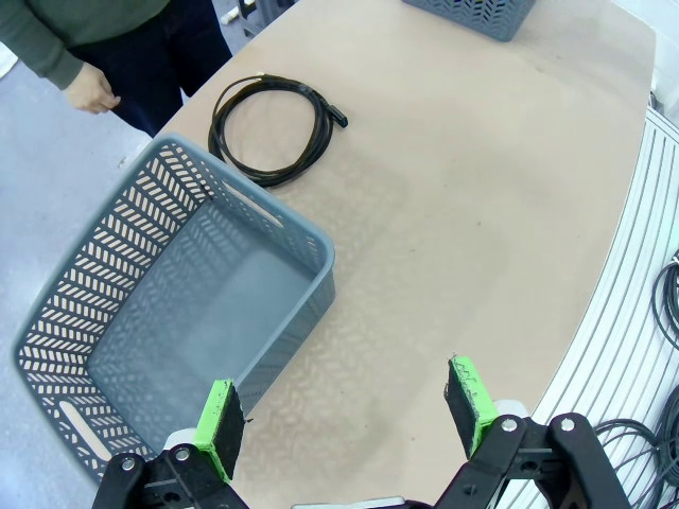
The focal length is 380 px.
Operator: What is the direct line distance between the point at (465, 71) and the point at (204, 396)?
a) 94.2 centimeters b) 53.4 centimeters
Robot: b
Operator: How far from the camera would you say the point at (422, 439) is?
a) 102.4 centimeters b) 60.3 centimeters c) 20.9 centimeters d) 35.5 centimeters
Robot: d
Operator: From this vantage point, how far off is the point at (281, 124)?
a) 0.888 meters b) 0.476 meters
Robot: b
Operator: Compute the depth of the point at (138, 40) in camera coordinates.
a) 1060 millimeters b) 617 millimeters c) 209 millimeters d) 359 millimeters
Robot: b
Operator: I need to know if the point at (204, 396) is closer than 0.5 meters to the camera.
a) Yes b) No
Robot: a
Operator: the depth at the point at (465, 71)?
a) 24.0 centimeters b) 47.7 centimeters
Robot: b
